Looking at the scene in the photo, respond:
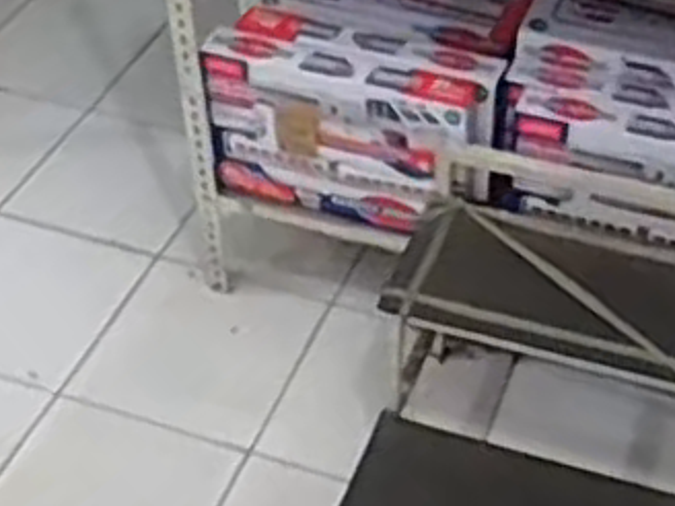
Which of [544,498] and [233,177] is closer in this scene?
[544,498]

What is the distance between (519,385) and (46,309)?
73.7 centimetres

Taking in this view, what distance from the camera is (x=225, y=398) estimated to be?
183.8 cm

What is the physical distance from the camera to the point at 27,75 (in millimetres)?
2590

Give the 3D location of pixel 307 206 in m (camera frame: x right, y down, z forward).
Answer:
(-0.041, -0.067, 1.788)

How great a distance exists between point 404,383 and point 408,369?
2.5 centimetres

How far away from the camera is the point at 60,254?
6.752 ft

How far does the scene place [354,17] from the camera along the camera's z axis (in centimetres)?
177.2

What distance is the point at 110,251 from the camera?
6.703ft

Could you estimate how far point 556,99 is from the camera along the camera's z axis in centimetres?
158.4

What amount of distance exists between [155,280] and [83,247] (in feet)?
0.533

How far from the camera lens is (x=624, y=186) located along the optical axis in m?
1.564

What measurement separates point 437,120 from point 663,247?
33.6 centimetres

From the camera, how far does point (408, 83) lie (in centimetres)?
162.7

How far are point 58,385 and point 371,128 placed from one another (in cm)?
59.2

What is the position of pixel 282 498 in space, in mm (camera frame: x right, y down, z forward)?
(-70, 321, 1670)

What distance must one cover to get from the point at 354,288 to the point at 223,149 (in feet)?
0.940

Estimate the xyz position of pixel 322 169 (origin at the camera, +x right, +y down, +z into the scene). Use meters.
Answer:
(-0.020, -0.116, 1.734)

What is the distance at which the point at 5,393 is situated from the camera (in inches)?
72.27
